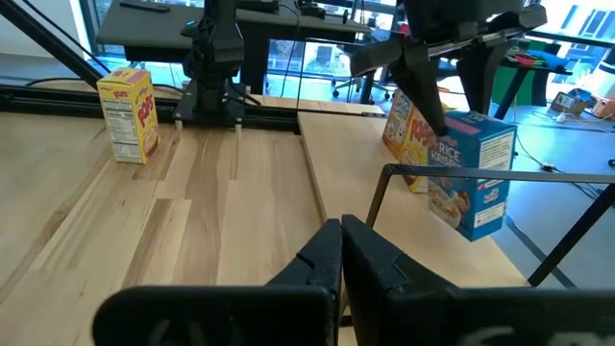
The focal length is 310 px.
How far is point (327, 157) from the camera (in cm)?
47.8
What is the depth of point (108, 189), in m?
0.407
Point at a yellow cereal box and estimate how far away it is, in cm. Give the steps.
Location: (125, 87)
Opposite edges: (122, 69), (137, 162)
Size in the image = sqrt((137 - 122)**2 + (162 - 69)**2) = 94 px
Actual size ~ 13.2 cm
Distance from the camera = focal length * actual size / size in the image = 310 * 13.2 / 94 = 43.5 cm
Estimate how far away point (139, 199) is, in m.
0.401
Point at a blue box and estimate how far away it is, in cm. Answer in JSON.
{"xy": [477, 145], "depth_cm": 28.9}
